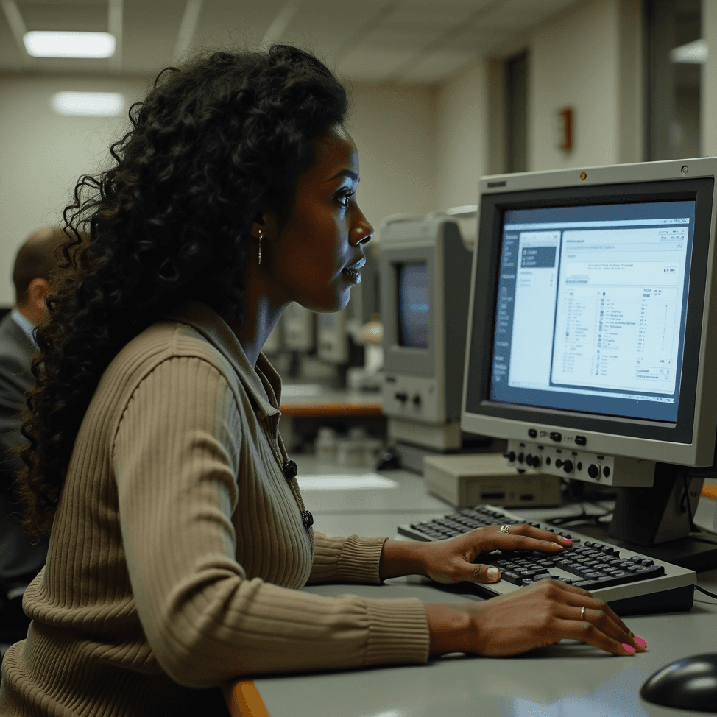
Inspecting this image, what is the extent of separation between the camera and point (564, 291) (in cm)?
126

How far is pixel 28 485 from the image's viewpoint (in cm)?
98

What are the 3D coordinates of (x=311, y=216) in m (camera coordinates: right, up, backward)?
(-0.05, 0.16, -0.99)

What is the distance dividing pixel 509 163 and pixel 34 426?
5.94 meters

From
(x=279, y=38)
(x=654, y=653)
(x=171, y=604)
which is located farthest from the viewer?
(x=279, y=38)

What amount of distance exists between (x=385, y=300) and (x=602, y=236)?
43.2 inches

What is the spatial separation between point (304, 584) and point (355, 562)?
3.3 inches

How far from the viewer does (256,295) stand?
101 cm

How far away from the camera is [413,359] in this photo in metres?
2.10

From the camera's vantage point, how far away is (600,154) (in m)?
5.02

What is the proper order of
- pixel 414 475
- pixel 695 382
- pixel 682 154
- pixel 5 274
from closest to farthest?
pixel 695 382
pixel 414 475
pixel 682 154
pixel 5 274

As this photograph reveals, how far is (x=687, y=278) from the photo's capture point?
3.60ft

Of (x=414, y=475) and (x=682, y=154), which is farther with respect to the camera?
(x=682, y=154)

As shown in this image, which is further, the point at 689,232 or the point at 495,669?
the point at 689,232

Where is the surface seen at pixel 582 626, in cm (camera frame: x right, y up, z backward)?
(21, -25, -83)

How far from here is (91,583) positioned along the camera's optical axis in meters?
0.88

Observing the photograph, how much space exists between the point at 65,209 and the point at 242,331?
27cm

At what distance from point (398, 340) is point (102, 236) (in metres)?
1.35

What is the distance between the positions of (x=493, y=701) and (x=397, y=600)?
0.13m

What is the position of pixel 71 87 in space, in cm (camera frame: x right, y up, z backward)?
(-226, 213, -695)

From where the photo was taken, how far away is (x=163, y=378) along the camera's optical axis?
0.80 metres

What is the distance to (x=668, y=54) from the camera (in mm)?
4790
